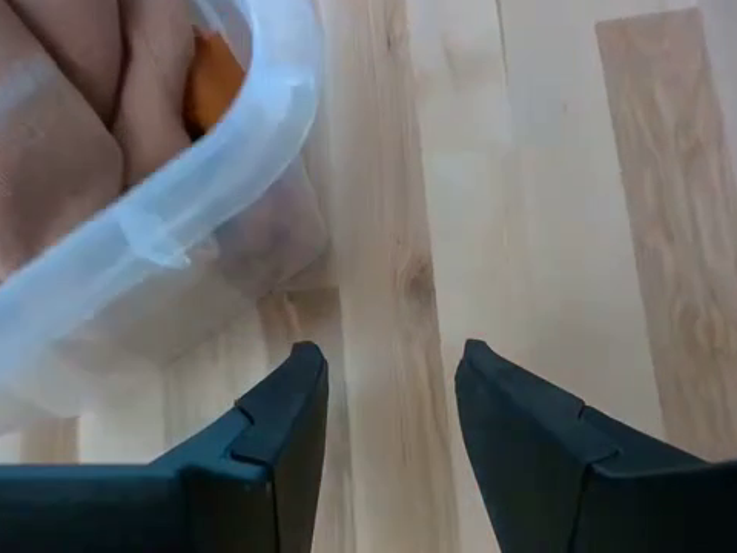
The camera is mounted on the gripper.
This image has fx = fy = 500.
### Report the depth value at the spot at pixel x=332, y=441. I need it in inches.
8.8 inches.

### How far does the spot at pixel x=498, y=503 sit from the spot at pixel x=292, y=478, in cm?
Roughly 3.7 centimeters.

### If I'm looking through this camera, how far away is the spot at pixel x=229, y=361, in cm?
The depth is 23.4 centimeters.

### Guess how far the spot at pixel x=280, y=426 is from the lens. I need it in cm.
Roughly 6.7 centimeters.

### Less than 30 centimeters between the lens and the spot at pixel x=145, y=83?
yes

